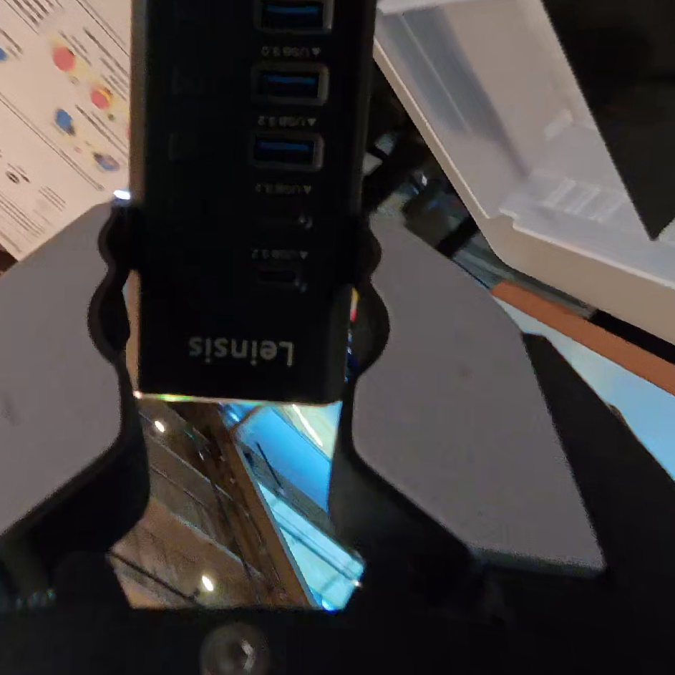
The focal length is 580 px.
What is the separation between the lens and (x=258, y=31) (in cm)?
10.6

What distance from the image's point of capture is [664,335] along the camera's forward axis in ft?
2.34

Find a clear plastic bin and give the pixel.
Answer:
(668,245)

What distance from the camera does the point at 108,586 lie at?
0.06 m

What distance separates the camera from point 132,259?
116 mm

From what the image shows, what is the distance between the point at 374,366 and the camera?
0.09 m

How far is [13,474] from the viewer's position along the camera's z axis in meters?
0.07

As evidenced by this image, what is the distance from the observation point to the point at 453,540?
0.07m

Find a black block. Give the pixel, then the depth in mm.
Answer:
(632, 96), 351 mm

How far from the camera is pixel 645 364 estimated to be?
72.8cm
